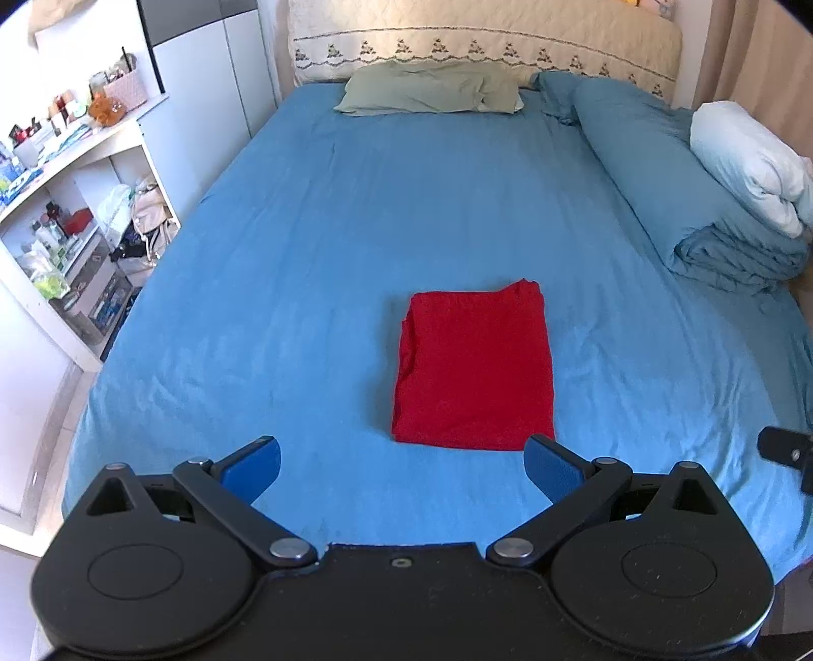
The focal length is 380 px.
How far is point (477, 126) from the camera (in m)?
1.051
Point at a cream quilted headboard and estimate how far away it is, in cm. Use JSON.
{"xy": [438, 28], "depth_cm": 113.2}
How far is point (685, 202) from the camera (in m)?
0.594
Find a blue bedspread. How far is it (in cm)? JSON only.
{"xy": [267, 320], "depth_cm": 62.8}
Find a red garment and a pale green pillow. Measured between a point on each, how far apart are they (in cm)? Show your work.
Red garment: at (475, 370), depth ≈ 56.0 cm
Pale green pillow: at (382, 88), depth ≈ 110.8 cm
Difference across the image ≈ 97.7 cm
Depth difference = 110.8 − 56.0 = 54.8 cm
Distance = √(difference across the image² + depth difference²) = √(97.7² + 54.8²) = 112.0 cm
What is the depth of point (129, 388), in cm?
54.2
